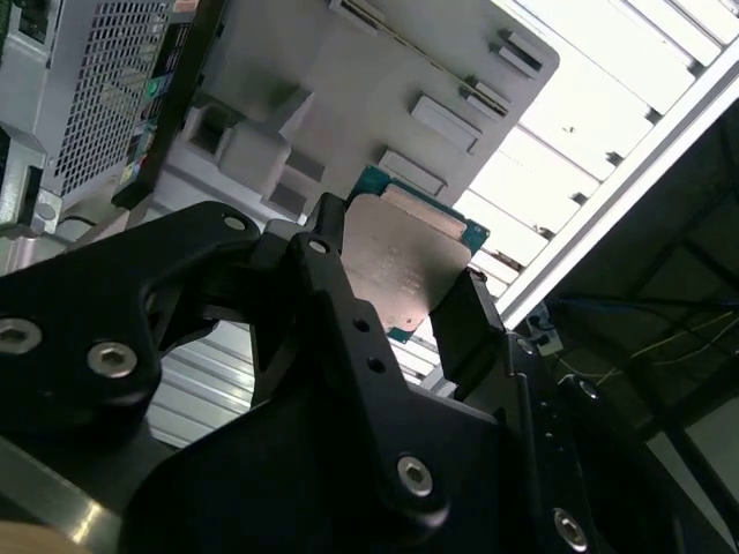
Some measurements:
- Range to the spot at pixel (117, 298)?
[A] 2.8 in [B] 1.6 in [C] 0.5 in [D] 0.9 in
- [A]
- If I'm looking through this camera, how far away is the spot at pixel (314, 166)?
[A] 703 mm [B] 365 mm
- [B]
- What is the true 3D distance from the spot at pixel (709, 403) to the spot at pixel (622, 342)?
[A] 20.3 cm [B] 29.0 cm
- [B]
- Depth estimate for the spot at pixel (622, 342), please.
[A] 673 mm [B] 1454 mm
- [B]
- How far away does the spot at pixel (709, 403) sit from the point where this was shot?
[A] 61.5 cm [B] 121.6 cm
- [B]
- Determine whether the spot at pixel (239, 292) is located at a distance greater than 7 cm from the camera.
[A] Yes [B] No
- [A]
